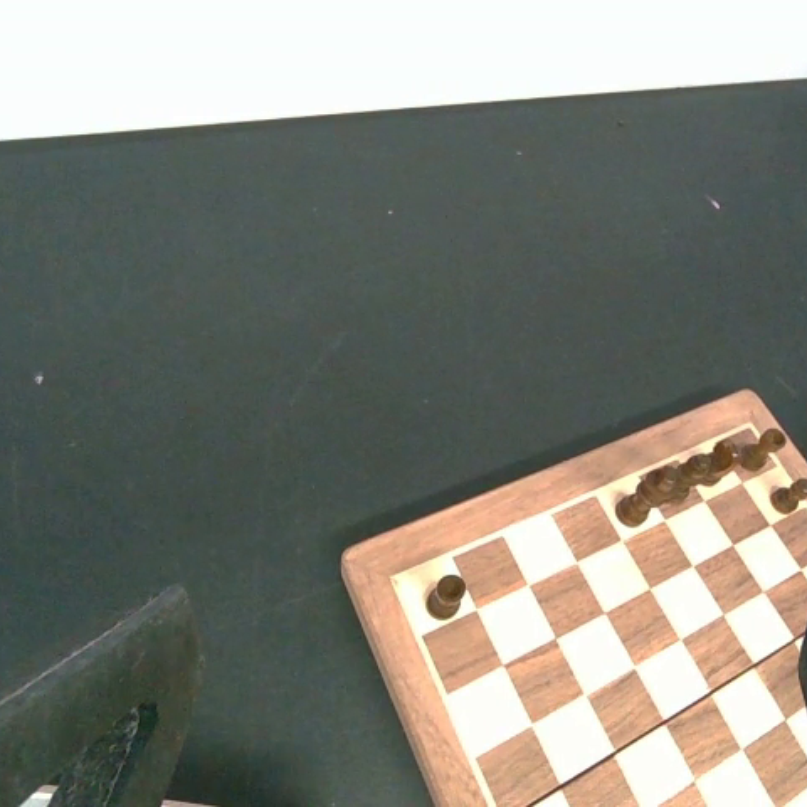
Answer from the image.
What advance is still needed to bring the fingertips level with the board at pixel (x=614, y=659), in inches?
Approximately 6.9 in.
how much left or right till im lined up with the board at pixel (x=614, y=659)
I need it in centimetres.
5.6 cm right.
